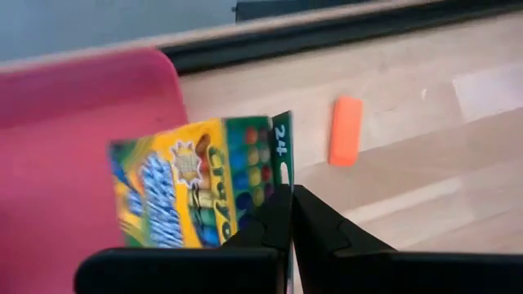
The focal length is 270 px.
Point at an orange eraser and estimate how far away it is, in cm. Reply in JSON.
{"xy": [344, 131], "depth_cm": 23.0}
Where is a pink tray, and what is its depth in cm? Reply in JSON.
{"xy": [78, 103], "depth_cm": 19.6}
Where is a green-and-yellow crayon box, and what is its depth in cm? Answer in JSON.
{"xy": [193, 175], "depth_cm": 11.5}
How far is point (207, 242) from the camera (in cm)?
11.3
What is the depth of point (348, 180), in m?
0.235
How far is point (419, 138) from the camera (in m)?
0.250
